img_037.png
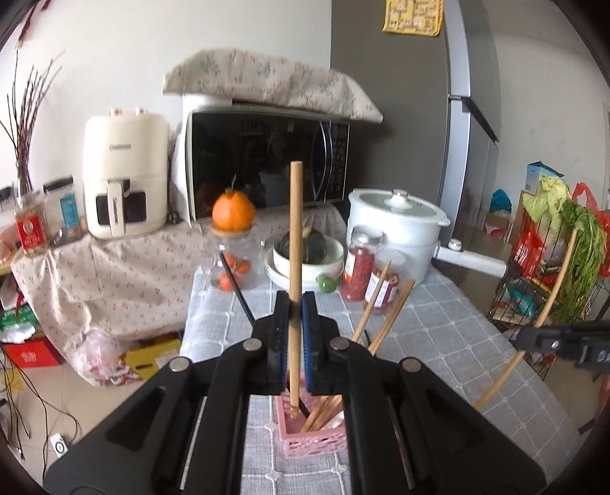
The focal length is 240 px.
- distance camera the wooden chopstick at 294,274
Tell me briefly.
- 12.4 centimeters or so.
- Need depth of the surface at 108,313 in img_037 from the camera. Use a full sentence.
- The camera is 42.4 centimeters from the surface at 108,313 in img_037.
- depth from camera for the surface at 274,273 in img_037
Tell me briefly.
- I'd say 46.0 centimeters.
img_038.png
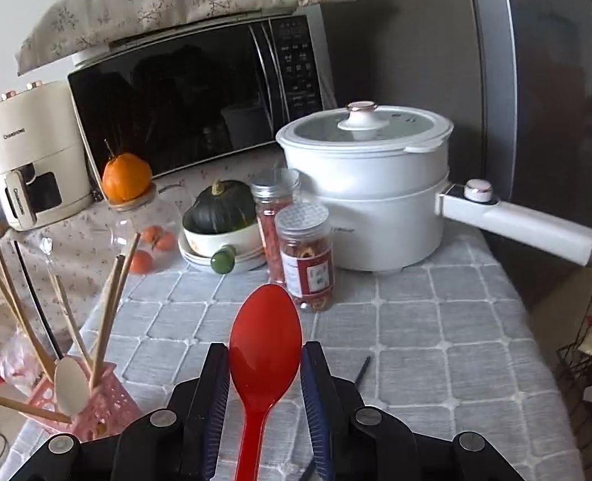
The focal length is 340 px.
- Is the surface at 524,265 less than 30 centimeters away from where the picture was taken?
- No
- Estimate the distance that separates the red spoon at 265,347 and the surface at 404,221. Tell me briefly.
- Looks like 31.9 centimeters.
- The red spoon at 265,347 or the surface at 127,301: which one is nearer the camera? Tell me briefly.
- The red spoon at 265,347 is closer.
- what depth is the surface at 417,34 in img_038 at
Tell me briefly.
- I'd say 54.2 centimeters.
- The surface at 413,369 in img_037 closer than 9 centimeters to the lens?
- Yes
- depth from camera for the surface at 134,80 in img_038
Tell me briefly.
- Close to 49.5 centimeters.
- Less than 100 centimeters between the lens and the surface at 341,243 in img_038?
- Yes
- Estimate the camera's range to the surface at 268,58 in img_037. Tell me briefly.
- Its depth is about 40.7 centimeters.
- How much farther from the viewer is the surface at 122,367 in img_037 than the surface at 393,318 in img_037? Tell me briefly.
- 24.6 centimeters farther.
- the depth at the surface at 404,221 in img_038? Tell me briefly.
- I'd say 39.4 centimeters.
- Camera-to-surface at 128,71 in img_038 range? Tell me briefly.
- 48.3 centimeters or so.
